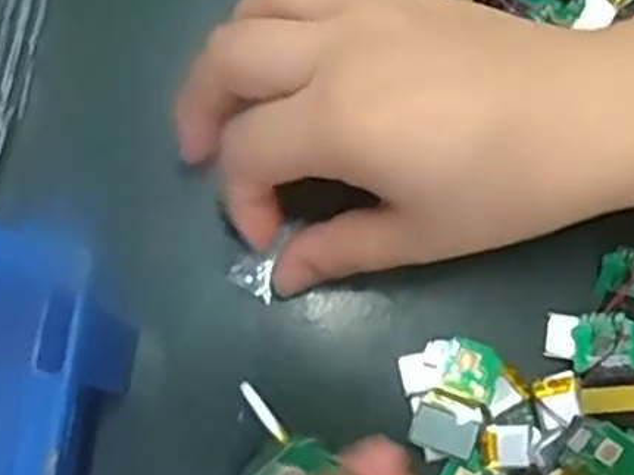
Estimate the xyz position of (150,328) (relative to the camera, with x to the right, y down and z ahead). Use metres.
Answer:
(-0.065, 0.036, 0.341)

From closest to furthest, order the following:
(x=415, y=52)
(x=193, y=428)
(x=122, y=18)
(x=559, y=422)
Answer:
(x=415, y=52) < (x=559, y=422) < (x=193, y=428) < (x=122, y=18)

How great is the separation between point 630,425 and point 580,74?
117 millimetres

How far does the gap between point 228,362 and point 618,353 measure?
147 mm

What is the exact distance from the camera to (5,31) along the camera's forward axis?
29.1cm

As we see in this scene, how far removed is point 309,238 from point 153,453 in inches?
4.27

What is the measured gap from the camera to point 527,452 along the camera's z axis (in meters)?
0.288

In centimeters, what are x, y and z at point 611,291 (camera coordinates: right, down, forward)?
(10.2, 1.9, 30.4)

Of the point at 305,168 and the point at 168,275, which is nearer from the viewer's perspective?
the point at 305,168

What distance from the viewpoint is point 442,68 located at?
255 millimetres

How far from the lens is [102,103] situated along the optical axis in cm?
36.2

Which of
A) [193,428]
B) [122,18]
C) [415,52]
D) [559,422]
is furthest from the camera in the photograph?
[122,18]

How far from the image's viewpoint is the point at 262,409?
0.220 m

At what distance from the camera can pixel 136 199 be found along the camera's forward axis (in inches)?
14.08

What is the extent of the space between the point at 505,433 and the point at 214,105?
14.5cm

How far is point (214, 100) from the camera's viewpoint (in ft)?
0.949

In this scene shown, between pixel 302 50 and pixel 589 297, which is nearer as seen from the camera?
pixel 302 50

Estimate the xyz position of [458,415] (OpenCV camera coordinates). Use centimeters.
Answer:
(4.7, 5.9, 28.8)

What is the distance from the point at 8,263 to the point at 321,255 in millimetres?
98

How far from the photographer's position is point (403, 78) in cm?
25.2

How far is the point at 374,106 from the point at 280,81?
35 mm

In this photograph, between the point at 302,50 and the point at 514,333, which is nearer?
the point at 302,50

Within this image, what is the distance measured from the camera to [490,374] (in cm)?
29.3
